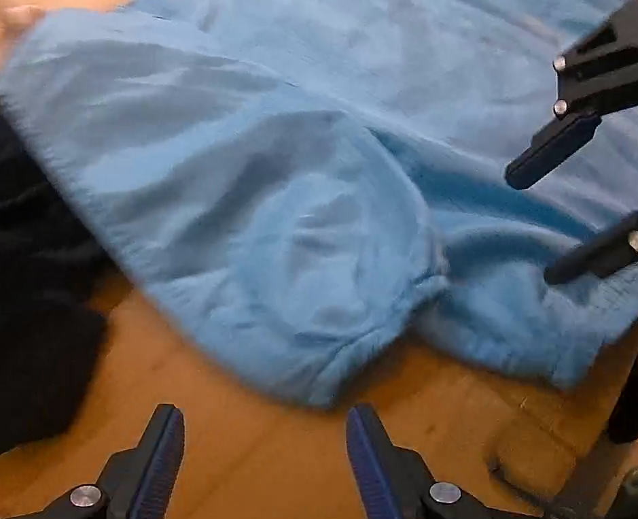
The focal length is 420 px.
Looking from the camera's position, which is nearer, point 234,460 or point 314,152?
point 234,460

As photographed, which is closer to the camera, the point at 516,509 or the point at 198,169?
the point at 516,509

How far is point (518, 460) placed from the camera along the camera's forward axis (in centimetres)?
16.7

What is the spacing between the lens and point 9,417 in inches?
6.98

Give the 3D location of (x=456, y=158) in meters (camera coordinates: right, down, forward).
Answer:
(0.089, -0.065, 0.250)

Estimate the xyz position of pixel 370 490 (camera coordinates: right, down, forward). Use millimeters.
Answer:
(13, 52, 84)

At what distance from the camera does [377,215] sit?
0.24m

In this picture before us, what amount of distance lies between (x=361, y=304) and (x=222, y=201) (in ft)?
0.35

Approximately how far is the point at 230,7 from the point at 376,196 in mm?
331

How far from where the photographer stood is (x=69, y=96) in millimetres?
256

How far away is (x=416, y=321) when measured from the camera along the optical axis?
0.20 meters

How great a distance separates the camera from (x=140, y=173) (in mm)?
248

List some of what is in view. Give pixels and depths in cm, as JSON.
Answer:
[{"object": "light blue jacket", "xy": [306, 128], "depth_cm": 27.0}]

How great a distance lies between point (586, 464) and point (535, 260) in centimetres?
11.2

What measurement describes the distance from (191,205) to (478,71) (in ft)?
0.82

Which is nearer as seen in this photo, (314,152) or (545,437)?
(545,437)

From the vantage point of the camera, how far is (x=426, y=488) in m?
0.08

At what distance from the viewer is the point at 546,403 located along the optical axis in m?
0.18
